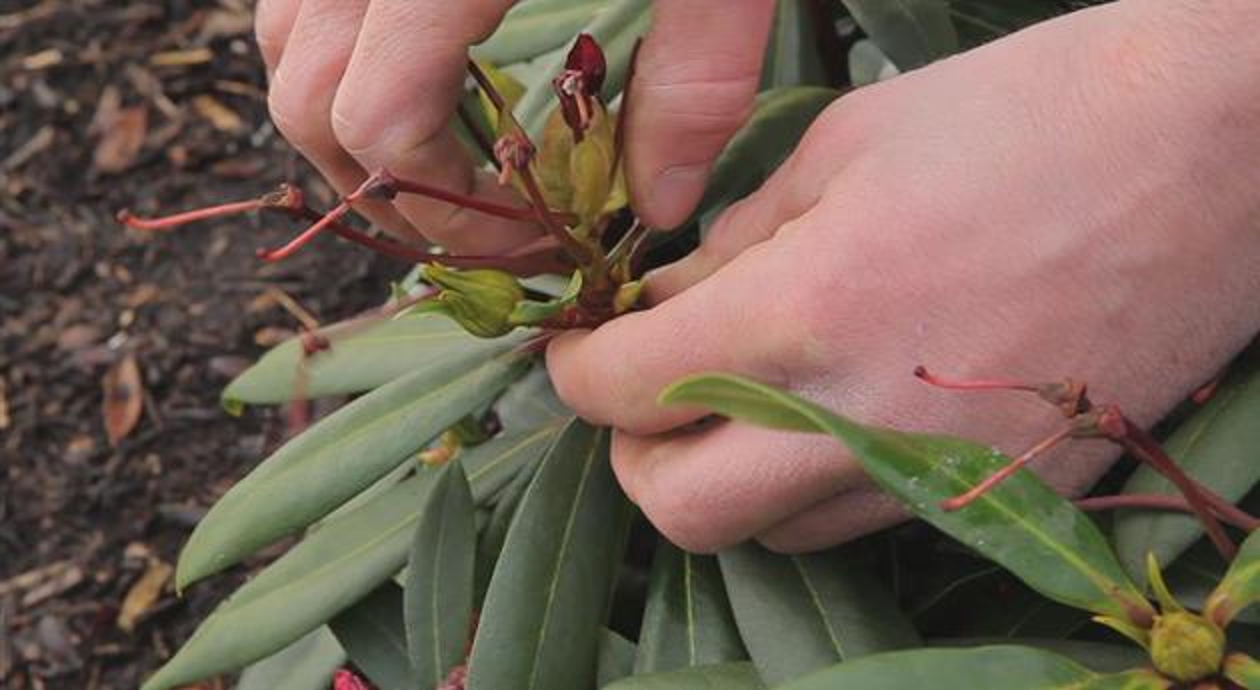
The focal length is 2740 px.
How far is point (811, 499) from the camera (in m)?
0.46
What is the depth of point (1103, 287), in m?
0.44
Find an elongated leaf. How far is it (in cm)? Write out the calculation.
Location: (947, 475)
Endpoints: (691, 379), (1151, 611)
Apparent span = √((1151 - 691)² + (611 - 379)²) = 515 px
Real span ≈ 7.9 cm
Depth = focal length × real span / apparent span = 2740 × 7.9 / 515 = 42.0 cm
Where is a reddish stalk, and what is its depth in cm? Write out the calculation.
Location: (531, 179)
Endpoints: (471, 61), (579, 263)
Apparent span = √((579 - 471)² + (263 - 61)²) = 229 px
Real span ≈ 4.0 cm
Depth = focal length × real span / apparent span = 2740 × 4.0 / 229 = 47.9 cm
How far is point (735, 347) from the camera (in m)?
0.45
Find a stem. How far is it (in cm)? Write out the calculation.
Location: (1169, 473)
Endpoints: (1109, 409), (1237, 551)
Apparent span = √((1237 - 1109)² + (551 - 409)²) = 191 px
Real span ≈ 2.9 cm
Depth = focal length × real span / apparent span = 2740 × 2.9 / 191 = 41.6 cm
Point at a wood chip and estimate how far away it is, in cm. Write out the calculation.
Location: (123, 399)
Endpoints: (117, 445), (129, 355)
Apparent span = √((129 - 117)² + (445 - 355)²) = 91 px
Real span ≈ 2.8 cm
Depth = focal length × real span / apparent span = 2740 × 2.8 / 91 = 84.3 cm
